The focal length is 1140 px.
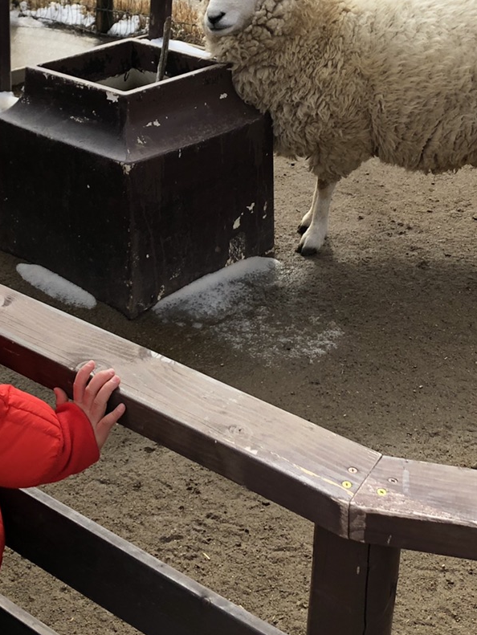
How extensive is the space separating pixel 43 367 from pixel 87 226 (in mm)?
2357

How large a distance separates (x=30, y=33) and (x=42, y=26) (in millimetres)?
197

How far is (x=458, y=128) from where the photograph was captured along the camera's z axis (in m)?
4.40

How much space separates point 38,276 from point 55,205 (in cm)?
30

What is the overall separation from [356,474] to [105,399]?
1.26 ft

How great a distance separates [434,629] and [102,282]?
5.70 ft

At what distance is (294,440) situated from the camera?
1.58 metres

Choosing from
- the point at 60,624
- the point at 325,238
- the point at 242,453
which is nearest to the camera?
the point at 242,453

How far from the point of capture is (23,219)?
169 inches

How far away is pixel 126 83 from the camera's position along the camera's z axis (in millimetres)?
4511

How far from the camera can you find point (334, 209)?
202 inches

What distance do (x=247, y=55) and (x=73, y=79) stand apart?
2.47ft

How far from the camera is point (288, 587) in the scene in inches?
119

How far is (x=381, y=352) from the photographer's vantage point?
4070mm

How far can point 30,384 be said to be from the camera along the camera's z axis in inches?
147

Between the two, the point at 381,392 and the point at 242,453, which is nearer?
the point at 242,453

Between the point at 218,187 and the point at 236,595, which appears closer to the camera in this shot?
the point at 236,595

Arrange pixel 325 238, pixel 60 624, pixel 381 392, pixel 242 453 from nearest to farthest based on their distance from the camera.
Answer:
pixel 242 453
pixel 60 624
pixel 381 392
pixel 325 238

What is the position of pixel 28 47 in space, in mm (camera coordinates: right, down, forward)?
(-1266, -1620, 6663)

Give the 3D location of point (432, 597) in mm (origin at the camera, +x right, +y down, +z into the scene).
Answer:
(479, 689, 3052)

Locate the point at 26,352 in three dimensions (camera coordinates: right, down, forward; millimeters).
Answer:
(-326, 53, 1754)

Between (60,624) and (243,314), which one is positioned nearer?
(60,624)

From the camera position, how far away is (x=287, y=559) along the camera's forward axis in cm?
310
